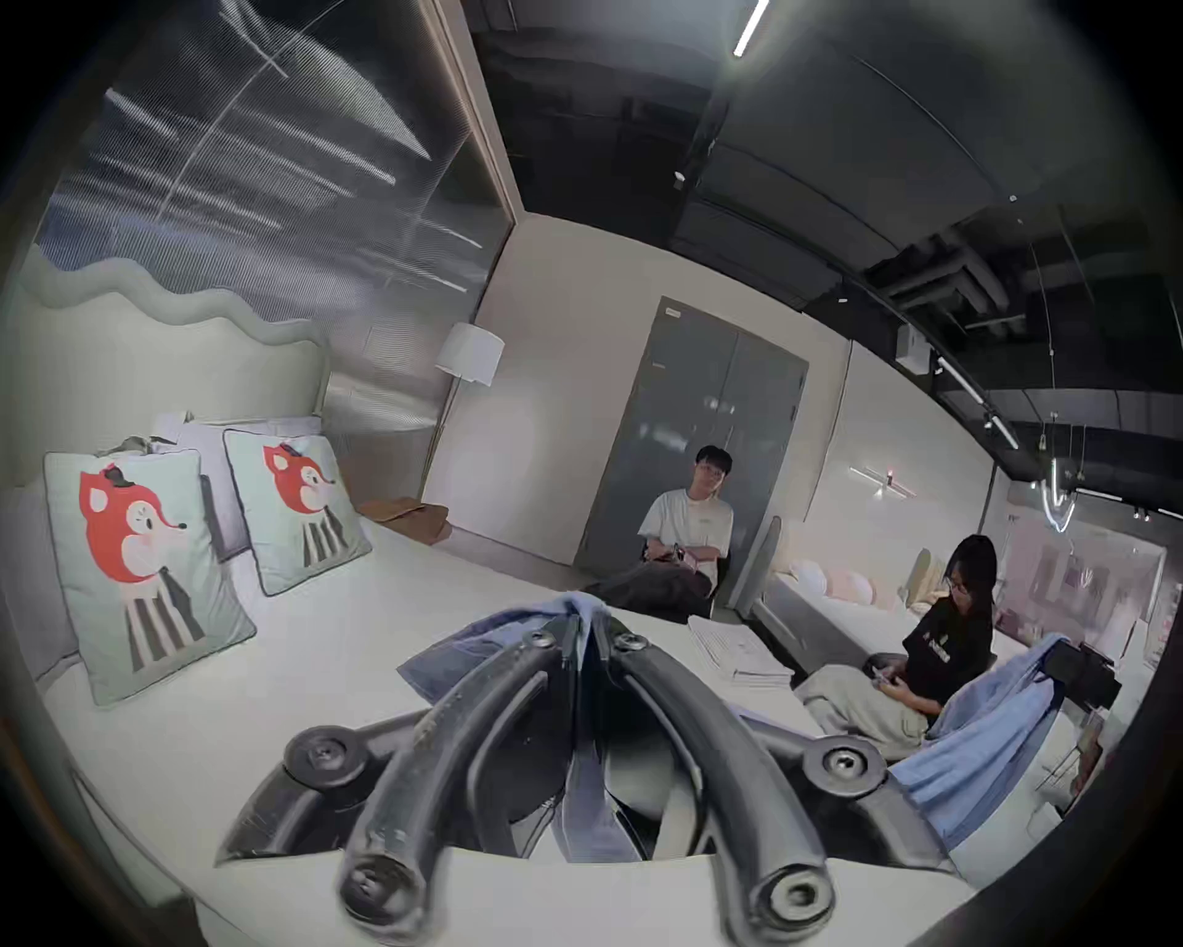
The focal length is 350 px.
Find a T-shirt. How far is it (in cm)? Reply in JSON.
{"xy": [684, 521], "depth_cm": 175.5}
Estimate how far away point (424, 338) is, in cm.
194.0
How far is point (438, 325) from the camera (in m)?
2.050
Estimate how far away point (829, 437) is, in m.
2.710
